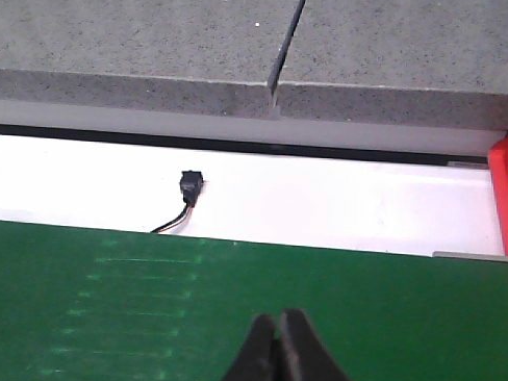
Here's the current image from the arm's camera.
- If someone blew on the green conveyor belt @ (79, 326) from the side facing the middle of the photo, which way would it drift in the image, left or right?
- Left.
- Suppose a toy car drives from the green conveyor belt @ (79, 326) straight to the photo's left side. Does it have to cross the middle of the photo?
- No.
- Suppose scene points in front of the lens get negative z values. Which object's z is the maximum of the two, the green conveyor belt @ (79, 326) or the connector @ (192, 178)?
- The green conveyor belt.
